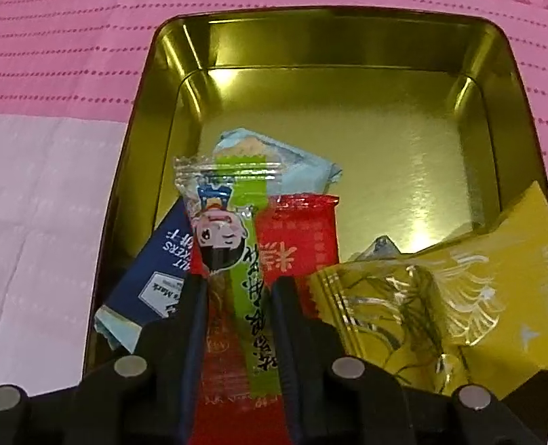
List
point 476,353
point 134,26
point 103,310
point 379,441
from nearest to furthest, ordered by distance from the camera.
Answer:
1. point 379,441
2. point 476,353
3. point 103,310
4. point 134,26

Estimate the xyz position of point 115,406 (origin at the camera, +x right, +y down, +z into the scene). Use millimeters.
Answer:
(-27, 33, 65)

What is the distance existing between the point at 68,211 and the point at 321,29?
0.557 ft

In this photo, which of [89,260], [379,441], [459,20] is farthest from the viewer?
[89,260]

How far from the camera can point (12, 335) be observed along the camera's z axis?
19.7cm

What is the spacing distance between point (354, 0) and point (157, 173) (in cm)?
16.7

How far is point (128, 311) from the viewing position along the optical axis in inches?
5.82

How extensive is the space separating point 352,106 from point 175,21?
0.10 meters

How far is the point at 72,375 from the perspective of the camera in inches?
7.39

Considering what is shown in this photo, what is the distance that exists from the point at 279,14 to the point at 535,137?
130mm

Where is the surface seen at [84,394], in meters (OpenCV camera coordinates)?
(-0.034, 0.033, 0.066)

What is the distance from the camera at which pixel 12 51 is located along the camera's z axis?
0.859ft

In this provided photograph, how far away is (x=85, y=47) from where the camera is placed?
25.0cm

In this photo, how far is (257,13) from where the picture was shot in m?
0.18

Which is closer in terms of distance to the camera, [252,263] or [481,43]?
[252,263]

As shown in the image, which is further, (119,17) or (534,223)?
(119,17)

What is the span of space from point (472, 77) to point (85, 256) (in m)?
0.23

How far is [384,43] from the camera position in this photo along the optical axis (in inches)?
7.74

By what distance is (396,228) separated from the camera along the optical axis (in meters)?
0.19

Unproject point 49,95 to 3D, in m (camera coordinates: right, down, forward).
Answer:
(-0.151, -0.083, 0.242)

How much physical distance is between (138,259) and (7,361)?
120mm

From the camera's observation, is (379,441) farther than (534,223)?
No

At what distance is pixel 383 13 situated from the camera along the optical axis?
0.17m
